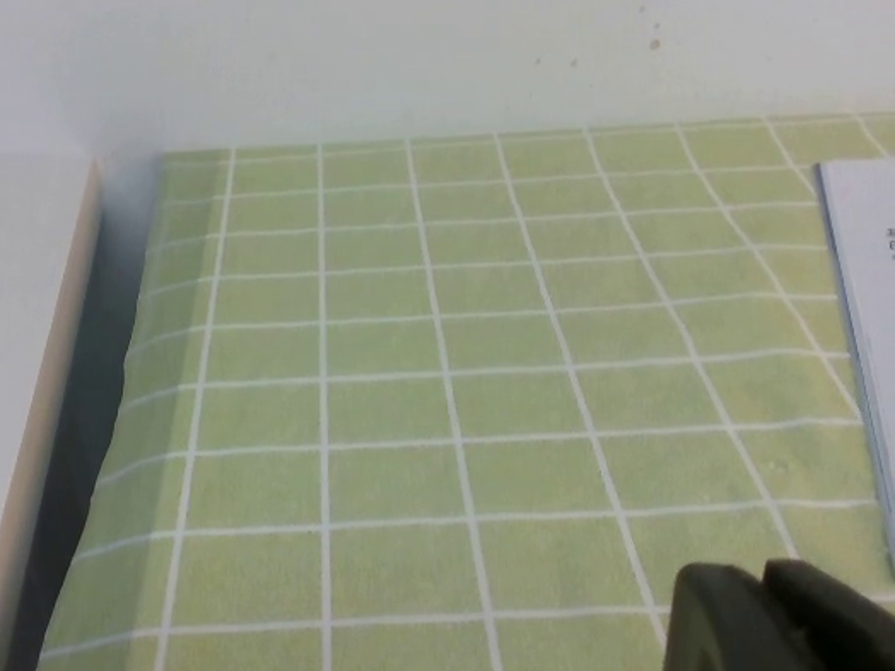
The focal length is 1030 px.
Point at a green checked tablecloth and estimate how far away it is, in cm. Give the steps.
Location: (400, 468)
Edge pixels: (113, 445), (865, 445)
Size in pixels = 865 - 113 = 752 px
Actual size ~ 27.8 cm
Depth = focal length * actual size / size in pixels = 1030 * 27.8 / 752 = 38.1 cm
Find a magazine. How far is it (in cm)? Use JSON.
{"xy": [870, 297], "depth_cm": 45.1}
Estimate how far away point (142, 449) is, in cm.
39.5
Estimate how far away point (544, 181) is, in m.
0.56
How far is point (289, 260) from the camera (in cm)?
50.3
